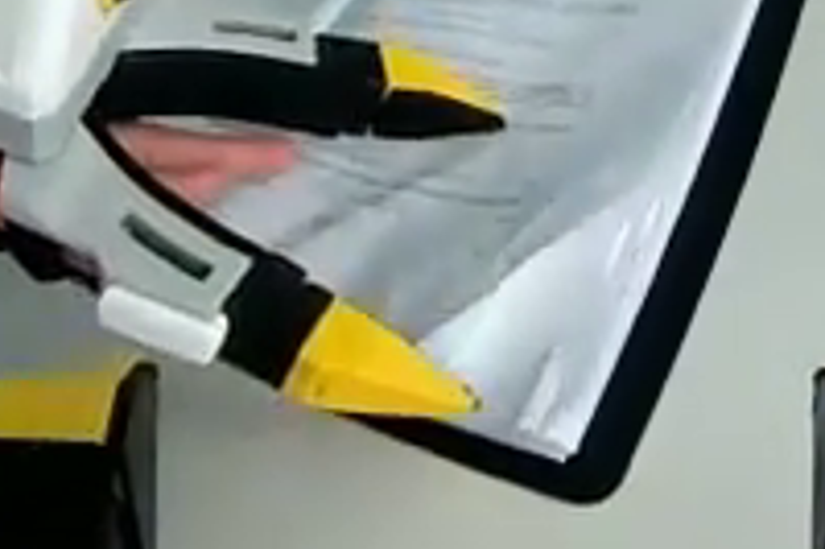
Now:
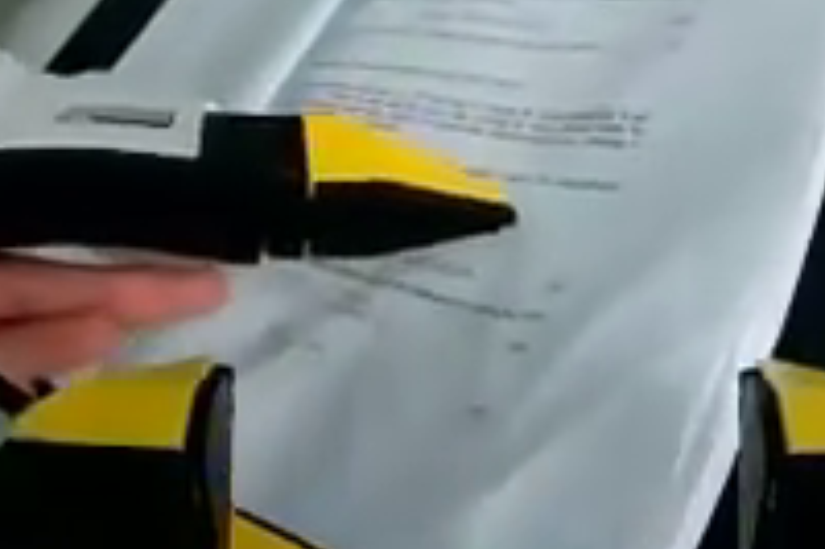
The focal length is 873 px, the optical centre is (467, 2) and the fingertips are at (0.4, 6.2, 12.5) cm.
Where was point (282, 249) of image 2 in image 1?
[353, 130]
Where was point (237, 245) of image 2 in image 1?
[326, 125]
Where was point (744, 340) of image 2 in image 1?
[645, 227]
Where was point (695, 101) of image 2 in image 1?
[624, 84]
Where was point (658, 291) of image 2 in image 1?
[595, 189]
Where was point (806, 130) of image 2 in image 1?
[695, 111]
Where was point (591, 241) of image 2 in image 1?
[552, 160]
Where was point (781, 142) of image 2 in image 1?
[678, 115]
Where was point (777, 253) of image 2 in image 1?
[672, 182]
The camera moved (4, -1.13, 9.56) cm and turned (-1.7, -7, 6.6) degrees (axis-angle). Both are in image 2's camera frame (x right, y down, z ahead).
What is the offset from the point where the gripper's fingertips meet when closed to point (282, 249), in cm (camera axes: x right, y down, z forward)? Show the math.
Match in image 1: (353, 130)
Lens distortion: small
With the camera's turn undone = (353, 130) rotated by (1.7, 7, -6.6) degrees = (474, 109)
Shift in x = 474 - 282 = 192 px
Pixels from centre = 474 - 467 = 7 px
Depth = (focal length · move right - pixels from centre · move ahead) / shift = (873 · 4 - 7 · 9.56) / 192 = (3492 - 66.92) / 192 = 3425.08 / 192 = 17.8 cm
Right of the camera ≈ -4.0 cm
Down from the camera ≈ 5.3 cm
Offset = (right, down, depth) - fingertips = (-4.0, 5.3, 17.8) - (0.4, 6.2, 12.5) = (-4.4, -0.9, 5.3) cm
Between the fingers? no
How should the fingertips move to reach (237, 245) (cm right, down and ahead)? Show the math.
Match in image 1: (326, 125)
Lens distortion: large, but it has little effect on this depth
With the camera's turn undone = (326, 125) rotated by (1.7, 7, -6.6) degrees = (447, 107)
Shift in x = 447 - 237 = 210 px
Pixels from centre = 447 - 467 = -20 px
Depth = (focal length · move right - pixels from centre · move ahead) / shift = (873 · 4 - (-20) · 9.56) / 210 = (3492 - (-191.2)) / 210 = 3683.2 / 210 = 17.5 cm
Right of the camera ≈ -4.9 cm
Down from the camera ≈ 5.1 cm
Offset = (right, down, depth) - fingertips = (-4.9, 5.1, 17.5) - (0.4, 6.2, 12.5) = (-5.3, -1.1, 5.0) cm
Between the fingers? no
